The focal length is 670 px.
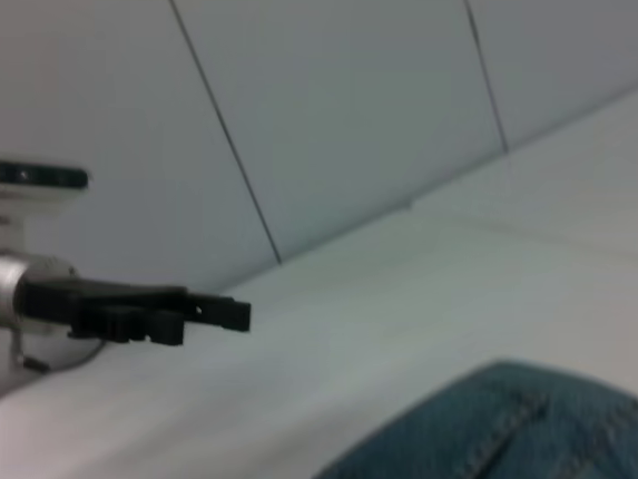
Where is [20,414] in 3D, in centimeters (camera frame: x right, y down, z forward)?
(-32.8, 19.3, 74.9)

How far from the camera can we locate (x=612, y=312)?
1.768 feet

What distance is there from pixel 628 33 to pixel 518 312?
65.0cm

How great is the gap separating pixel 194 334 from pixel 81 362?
0.519 feet

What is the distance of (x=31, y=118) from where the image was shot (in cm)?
78.5

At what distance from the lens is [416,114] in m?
0.953

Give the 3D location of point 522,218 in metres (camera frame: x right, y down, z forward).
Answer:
(0.232, -0.023, 0.771)

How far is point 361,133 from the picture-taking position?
932 millimetres

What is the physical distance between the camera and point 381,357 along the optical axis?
60.0 cm

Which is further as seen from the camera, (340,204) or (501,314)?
(340,204)

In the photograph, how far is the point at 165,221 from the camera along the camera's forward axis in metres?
0.858

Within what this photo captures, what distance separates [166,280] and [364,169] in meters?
0.311

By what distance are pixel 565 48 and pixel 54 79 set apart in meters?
0.706

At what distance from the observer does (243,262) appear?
911 mm

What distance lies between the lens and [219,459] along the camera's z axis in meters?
0.544

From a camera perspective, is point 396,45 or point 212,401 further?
point 396,45

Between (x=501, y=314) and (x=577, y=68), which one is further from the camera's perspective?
(x=577, y=68)

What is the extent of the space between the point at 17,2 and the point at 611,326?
0.697 meters

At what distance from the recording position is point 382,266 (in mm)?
789

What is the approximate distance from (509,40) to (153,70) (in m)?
0.497

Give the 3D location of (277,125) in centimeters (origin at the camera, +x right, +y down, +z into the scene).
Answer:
(-5.4, -15.1, 88.7)
